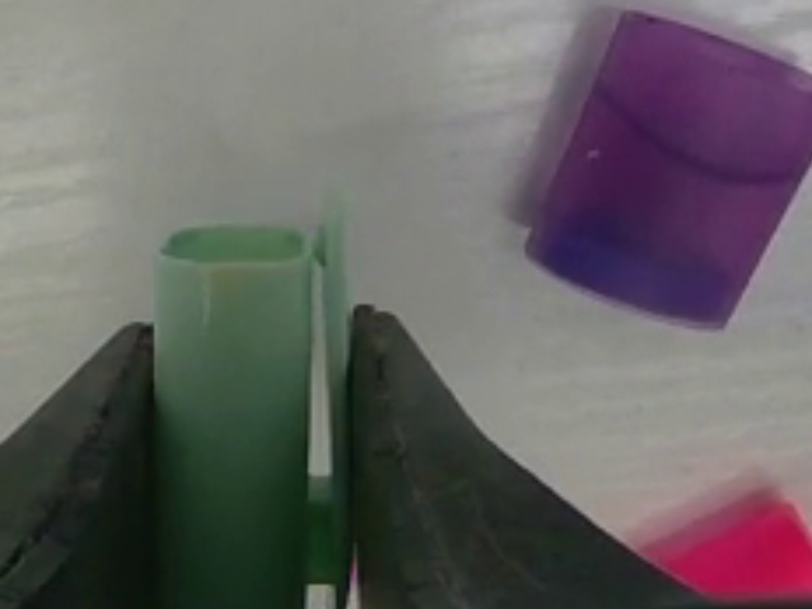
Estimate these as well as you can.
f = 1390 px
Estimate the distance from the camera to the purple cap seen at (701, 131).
0.149 metres.

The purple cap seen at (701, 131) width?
I'd estimate 0.025 metres.

